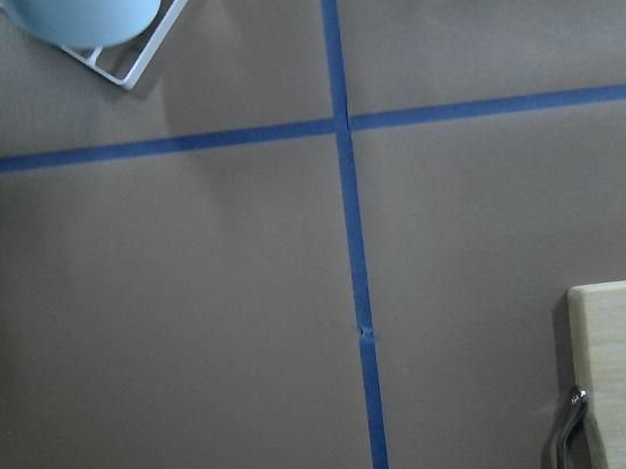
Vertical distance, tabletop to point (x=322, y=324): 0.0 cm
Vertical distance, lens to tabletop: 33.8 cm
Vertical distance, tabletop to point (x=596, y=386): 1.6 cm
